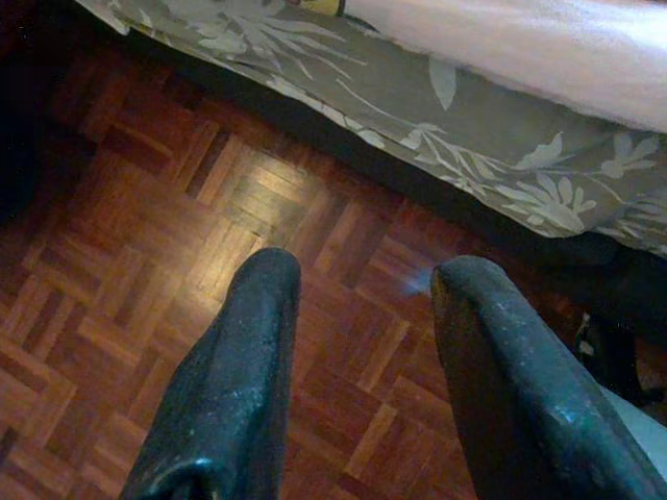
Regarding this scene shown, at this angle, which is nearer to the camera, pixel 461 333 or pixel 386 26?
pixel 461 333

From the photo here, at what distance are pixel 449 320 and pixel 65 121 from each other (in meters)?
0.895

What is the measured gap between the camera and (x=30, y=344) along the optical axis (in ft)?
2.495

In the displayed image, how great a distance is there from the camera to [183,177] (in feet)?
2.397

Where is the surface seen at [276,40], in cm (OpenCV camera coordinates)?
(-4.7, -17.4, 35.2)

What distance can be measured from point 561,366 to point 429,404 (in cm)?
67.5

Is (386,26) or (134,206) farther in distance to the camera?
(134,206)

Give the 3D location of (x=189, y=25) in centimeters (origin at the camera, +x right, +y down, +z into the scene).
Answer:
(-14.0, -21.9, 41.3)

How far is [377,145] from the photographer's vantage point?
431 millimetres

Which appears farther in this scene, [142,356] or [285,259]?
[142,356]

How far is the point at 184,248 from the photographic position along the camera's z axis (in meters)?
0.729

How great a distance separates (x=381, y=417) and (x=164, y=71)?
69.7cm

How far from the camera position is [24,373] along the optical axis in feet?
2.496

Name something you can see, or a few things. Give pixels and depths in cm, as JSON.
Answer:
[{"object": "parquet floor", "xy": [155, 240], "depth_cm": 73.6}]

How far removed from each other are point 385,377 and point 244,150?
442 millimetres

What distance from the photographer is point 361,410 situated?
2.265 feet

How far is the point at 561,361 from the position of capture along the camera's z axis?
0.061m

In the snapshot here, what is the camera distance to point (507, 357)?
63 millimetres
